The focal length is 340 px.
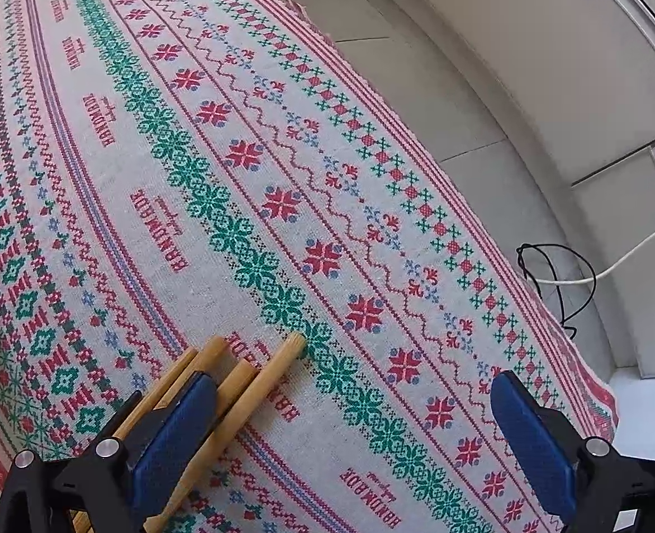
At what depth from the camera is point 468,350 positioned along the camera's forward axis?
152 mm

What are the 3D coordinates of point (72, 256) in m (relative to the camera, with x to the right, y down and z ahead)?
(-0.108, -0.005, 0.117)

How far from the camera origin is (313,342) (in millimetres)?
135

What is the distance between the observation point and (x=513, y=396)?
90mm

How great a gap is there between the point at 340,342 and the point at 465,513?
11.3 centimetres

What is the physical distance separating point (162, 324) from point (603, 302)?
724 millimetres

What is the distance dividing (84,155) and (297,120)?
10.6 centimetres

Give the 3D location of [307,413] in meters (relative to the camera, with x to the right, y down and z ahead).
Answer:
(-0.009, 0.057, 0.128)

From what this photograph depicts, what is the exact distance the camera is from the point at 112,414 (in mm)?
107

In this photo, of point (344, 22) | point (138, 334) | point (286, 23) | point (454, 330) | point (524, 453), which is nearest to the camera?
point (524, 453)

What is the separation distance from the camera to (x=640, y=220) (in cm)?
37.2

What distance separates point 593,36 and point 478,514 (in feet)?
1.924

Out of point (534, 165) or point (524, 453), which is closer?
point (524, 453)

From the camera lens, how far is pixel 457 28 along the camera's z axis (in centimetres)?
50.9

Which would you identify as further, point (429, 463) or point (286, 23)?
point (286, 23)

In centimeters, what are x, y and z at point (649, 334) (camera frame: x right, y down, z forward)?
(58.5, 11.8, 41.5)

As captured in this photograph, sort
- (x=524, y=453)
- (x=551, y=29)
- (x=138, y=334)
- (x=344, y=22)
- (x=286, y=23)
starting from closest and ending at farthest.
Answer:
(x=524, y=453) < (x=138, y=334) < (x=286, y=23) < (x=551, y=29) < (x=344, y=22)

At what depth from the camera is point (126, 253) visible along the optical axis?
0.124 meters

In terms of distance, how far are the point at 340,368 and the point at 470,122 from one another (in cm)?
59.4

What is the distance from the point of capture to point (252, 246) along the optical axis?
0.139 metres

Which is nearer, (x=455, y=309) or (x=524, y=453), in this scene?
(x=524, y=453)

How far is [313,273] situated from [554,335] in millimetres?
152

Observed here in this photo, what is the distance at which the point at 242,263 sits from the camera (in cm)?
13.6
